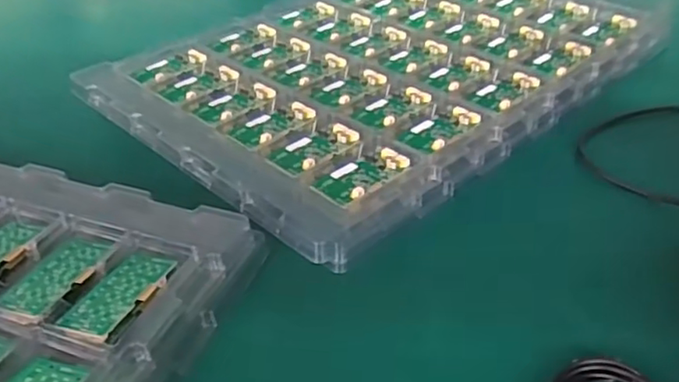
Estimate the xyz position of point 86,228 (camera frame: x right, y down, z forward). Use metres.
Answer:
(-0.228, 0.034, 0.561)

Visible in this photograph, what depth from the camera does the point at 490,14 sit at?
2.961 feet

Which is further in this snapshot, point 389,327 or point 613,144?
point 613,144

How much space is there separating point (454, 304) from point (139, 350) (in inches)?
9.87

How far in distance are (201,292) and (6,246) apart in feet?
0.582

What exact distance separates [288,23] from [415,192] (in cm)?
41.7

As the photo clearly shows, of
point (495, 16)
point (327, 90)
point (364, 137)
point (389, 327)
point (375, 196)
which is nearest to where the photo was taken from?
point (389, 327)

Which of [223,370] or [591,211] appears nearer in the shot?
[223,370]

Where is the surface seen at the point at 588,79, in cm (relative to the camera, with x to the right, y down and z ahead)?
(29.8, -13.3, 75.2)

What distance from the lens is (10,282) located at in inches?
20.10

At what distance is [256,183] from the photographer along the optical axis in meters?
0.599

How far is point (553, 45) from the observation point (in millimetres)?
818

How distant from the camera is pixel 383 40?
2.803 ft

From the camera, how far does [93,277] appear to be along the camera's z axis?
49.8cm

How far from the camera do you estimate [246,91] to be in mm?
750

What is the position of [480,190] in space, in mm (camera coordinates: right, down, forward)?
(143, 0, 631)

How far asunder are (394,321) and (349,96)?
0.319 metres

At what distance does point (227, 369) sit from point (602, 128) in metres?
0.507

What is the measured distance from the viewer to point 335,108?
2.345 ft

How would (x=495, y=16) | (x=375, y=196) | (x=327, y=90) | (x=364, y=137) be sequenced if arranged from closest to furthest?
1. (x=375, y=196)
2. (x=364, y=137)
3. (x=327, y=90)
4. (x=495, y=16)

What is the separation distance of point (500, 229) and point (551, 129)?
193 millimetres

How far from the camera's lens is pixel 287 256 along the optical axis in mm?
559

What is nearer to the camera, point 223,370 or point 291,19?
point 223,370
